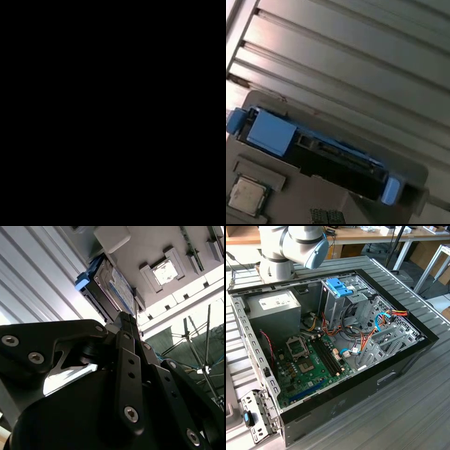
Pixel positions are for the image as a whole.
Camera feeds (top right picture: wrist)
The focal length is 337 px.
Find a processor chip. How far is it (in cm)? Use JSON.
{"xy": [245, 195], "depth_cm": 34.9}
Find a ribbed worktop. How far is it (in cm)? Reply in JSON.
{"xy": [419, 39], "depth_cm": 38.3}
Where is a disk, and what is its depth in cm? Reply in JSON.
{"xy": [328, 154], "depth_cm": 22.0}
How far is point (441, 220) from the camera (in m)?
0.374
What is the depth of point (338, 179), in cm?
21.9
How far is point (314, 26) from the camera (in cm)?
38.0
